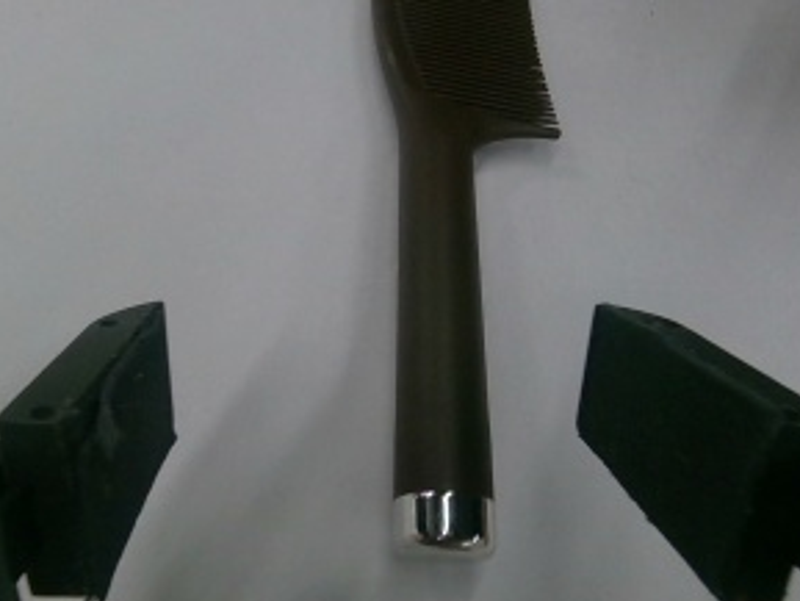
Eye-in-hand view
Q1. How wide do my fingers need to spread to hold the handle located at (444, 427)? A rough figure will do.
A1. About 17 mm

